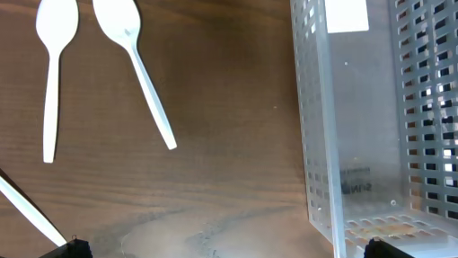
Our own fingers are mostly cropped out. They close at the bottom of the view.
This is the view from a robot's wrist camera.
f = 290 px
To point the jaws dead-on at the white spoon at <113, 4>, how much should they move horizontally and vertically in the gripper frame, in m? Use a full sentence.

Lining the jaws up with the white spoon at <113, 4> requires a translation of 0.107 meters left and 0.079 meters up.

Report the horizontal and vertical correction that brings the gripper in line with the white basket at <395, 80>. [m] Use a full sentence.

Aiming the tool tip at the white basket at <395, 80> without moving forward requires 0.177 meters right and 0.008 meters up.

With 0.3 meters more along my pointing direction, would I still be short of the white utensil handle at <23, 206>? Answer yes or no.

No

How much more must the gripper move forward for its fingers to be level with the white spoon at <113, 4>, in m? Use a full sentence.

The forward offset of the white spoon at <113, 4> from the gripper's fingertips along the gripper's axis is 0.240 meters.

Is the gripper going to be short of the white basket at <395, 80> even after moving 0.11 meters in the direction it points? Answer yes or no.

Yes

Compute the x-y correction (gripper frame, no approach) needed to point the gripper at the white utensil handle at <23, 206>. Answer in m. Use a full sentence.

To line the gripper up with the white utensil handle at <23, 206> in its own frame, it should move 0.191 meters left and 0.094 meters down.

